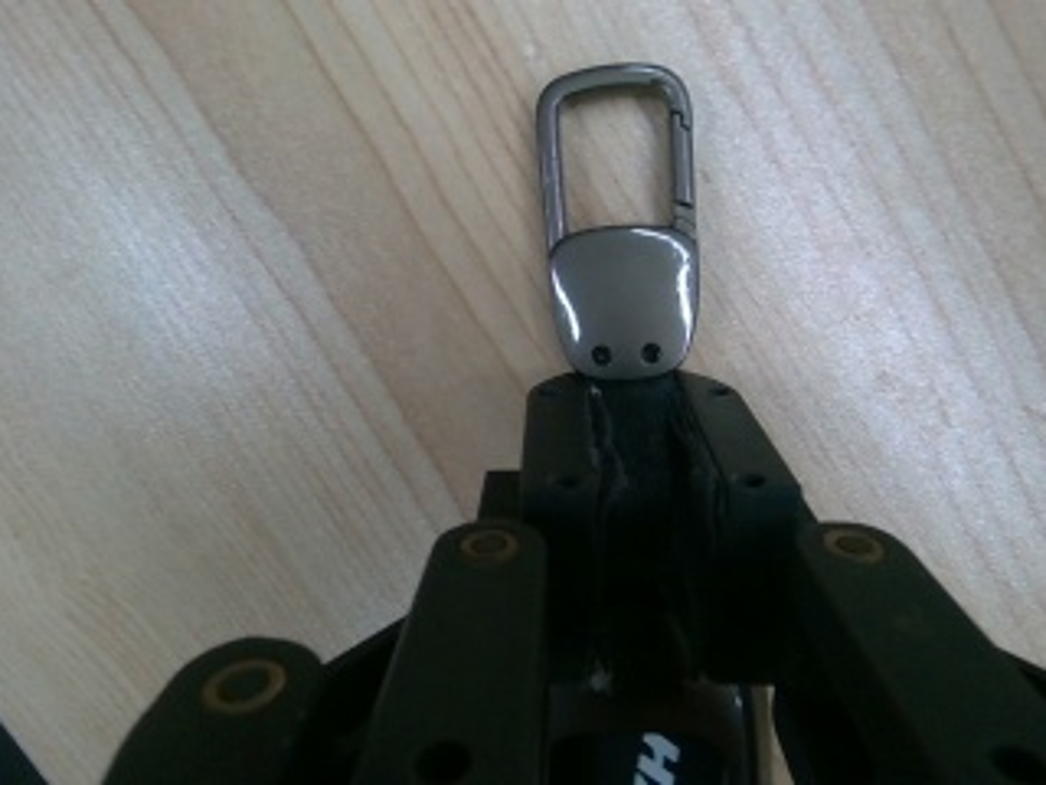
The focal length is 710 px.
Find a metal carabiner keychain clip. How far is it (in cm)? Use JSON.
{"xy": [622, 269], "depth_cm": 8.3}
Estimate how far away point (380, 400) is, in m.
0.109
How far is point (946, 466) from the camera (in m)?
0.109
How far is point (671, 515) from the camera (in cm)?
8.6
